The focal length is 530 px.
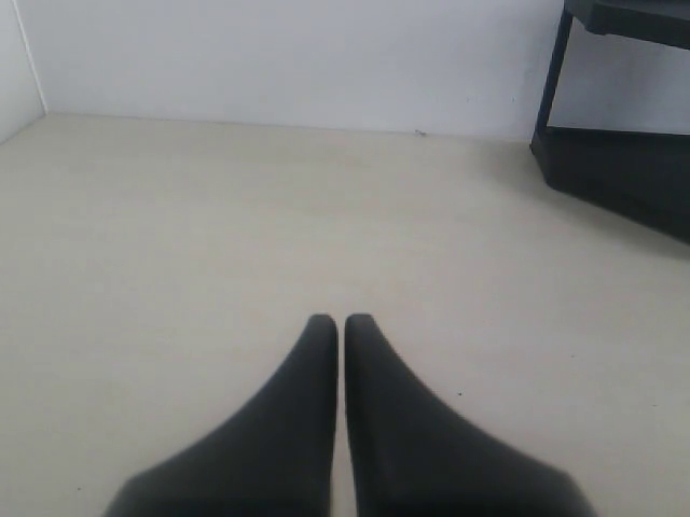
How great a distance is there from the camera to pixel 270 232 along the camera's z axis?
49.1 cm

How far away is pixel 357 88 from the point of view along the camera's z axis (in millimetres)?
671

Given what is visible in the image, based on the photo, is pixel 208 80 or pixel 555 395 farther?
pixel 208 80

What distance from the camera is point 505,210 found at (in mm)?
530

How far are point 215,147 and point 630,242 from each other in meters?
0.460

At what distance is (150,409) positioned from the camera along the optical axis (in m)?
0.326

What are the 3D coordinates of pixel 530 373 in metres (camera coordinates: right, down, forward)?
(0.124, 0.092, 0.353)

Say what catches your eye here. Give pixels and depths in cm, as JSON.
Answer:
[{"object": "black rack", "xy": [620, 162], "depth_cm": 58.2}]

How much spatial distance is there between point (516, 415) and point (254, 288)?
0.213 meters

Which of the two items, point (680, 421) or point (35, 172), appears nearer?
point (680, 421)

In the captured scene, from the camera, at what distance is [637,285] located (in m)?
0.427

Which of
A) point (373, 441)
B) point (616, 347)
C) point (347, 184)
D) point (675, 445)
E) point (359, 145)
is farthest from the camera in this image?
point (359, 145)

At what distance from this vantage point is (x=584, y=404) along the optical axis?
33.1 centimetres

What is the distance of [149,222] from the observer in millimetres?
500

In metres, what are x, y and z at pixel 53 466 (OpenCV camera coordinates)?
(-0.159, 0.128, 0.295)

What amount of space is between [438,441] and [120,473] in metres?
0.281

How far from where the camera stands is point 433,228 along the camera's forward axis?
1.639 ft

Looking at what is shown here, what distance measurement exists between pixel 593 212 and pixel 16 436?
50.4 centimetres
